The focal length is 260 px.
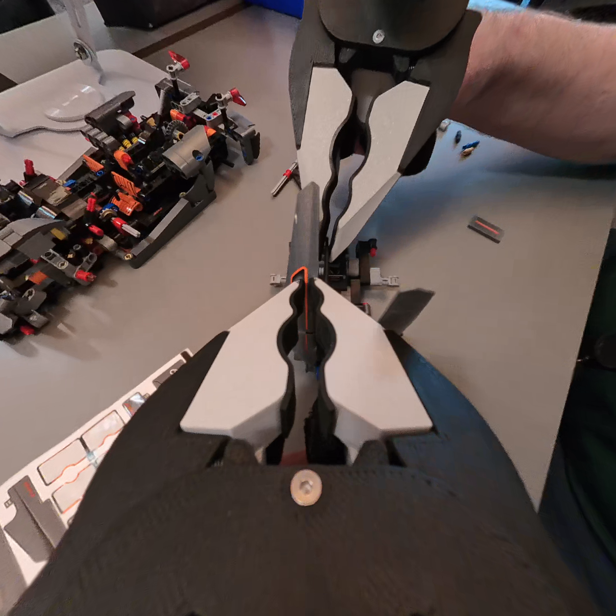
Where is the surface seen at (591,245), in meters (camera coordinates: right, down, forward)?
(0.276, -0.060, 0.252)

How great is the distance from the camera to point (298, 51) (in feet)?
0.462

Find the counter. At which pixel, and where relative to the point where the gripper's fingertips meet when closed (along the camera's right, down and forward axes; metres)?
(200, 300), offset (-0.087, 0.009, 0.056)

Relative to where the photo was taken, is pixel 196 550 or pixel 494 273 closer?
pixel 196 550

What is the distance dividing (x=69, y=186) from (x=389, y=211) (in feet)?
0.924

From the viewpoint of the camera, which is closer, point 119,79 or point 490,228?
point 490,228

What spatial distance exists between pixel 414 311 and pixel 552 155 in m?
0.284

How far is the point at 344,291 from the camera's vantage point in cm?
20.9

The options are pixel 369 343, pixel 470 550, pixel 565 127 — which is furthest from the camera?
pixel 565 127

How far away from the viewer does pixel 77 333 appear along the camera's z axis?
0.191 meters

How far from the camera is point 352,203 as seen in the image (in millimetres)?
153

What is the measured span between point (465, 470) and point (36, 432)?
0.237m

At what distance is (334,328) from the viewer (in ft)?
0.314

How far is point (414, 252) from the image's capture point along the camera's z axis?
238mm

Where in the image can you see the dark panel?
(305,233)

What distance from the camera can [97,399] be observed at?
6.84 inches

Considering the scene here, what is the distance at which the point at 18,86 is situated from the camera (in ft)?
0.971

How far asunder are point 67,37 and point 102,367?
47.9 cm

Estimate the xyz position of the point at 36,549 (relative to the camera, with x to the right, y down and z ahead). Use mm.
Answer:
(-149, 133, 142)
